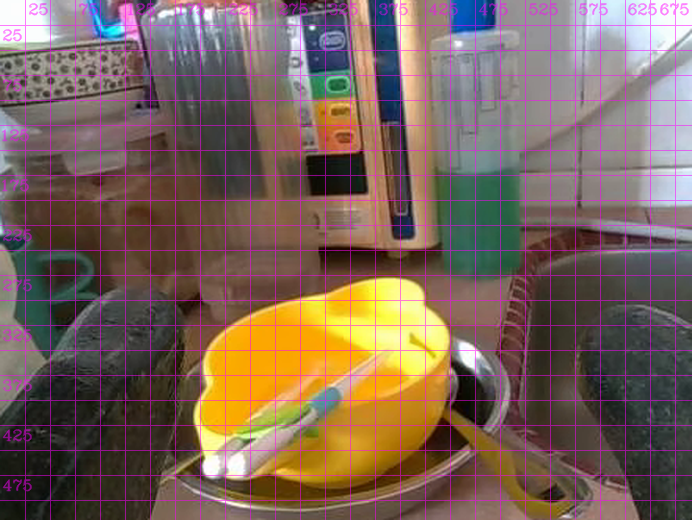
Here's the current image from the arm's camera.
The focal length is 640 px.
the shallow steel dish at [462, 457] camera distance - 9.2 inches.
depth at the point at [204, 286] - 17.6 inches.
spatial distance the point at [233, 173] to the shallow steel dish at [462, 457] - 10.0 inches.
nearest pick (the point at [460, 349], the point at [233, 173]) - The point at [460, 349].
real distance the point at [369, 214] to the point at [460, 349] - 7.6 inches.
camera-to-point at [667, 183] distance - 23.0 inches.
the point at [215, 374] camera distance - 10.5 inches.
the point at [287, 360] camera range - 12.3 inches.
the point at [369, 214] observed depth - 19.4 inches.
